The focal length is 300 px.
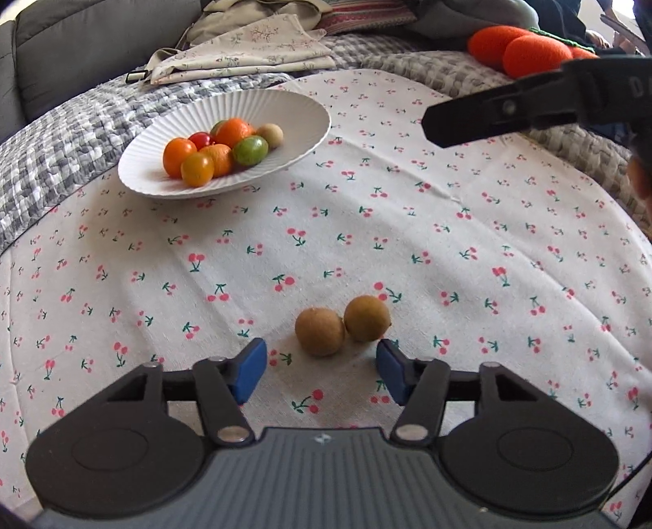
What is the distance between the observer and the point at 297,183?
10.39 inches

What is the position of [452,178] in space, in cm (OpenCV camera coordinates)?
(12.8, -9.3, 26.9)

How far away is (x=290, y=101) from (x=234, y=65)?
0.586ft

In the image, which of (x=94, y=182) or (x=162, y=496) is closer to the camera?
(x=162, y=496)

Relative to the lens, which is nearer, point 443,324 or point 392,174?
point 443,324

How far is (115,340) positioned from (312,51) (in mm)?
511

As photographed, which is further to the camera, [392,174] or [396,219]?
[392,174]

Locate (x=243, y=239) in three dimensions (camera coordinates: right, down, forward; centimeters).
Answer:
(-6.0, -2.5, 22.5)

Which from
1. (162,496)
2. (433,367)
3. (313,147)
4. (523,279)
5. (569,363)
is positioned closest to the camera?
(162,496)

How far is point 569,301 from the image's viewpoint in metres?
0.180

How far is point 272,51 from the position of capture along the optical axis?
43.6cm

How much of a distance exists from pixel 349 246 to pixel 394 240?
0.111 ft

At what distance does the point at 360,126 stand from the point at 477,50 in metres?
0.321

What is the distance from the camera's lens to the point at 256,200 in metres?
0.252

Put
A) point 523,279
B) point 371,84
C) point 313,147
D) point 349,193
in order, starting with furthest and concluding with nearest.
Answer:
point 371,84 → point 349,193 → point 313,147 → point 523,279

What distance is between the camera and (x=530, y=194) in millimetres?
253

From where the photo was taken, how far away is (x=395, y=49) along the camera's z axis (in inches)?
20.76

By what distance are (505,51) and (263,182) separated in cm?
45.2

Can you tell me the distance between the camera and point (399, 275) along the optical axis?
0.658 ft

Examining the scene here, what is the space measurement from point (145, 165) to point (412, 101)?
346mm

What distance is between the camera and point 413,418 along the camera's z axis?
67 mm

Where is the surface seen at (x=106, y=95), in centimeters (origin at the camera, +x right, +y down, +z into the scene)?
(-40.2, -33.3, 38.5)

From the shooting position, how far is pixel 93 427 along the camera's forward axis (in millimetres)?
48
